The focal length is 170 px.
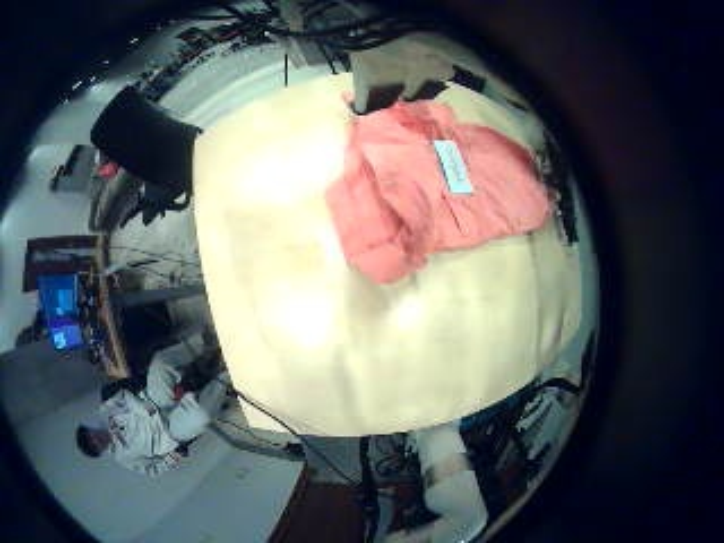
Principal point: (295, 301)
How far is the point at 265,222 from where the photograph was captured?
0.262m

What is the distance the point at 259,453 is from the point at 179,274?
1.994 m

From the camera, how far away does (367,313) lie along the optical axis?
233 mm

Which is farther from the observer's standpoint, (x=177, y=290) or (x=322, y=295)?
(x=177, y=290)

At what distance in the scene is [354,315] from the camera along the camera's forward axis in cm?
24.0

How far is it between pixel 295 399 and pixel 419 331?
0.805ft

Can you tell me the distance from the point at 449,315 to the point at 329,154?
0.305 meters

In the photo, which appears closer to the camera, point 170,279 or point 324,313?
point 324,313

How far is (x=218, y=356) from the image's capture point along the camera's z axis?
130.7cm

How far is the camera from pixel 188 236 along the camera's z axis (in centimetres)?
132.3

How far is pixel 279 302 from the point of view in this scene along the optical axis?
10.82 inches

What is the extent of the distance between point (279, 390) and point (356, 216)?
12.38 inches

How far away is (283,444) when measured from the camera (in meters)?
1.337

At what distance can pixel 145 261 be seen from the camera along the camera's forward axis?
1056 mm

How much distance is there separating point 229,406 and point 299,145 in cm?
193.5

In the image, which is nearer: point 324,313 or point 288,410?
point 324,313

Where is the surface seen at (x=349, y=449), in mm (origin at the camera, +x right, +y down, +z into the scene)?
(188, 521, 455)

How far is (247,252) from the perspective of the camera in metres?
0.281

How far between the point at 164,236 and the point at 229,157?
177.6 cm

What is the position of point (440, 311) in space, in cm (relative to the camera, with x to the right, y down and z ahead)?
(20.8, 1.5, 19.7)

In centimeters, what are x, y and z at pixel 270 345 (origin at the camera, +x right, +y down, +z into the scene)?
(-4.5, 7.8, 29.3)

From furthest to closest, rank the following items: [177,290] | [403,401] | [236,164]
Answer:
[177,290]
[236,164]
[403,401]

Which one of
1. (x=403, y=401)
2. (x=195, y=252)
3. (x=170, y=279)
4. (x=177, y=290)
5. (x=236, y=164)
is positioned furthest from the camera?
(x=170, y=279)
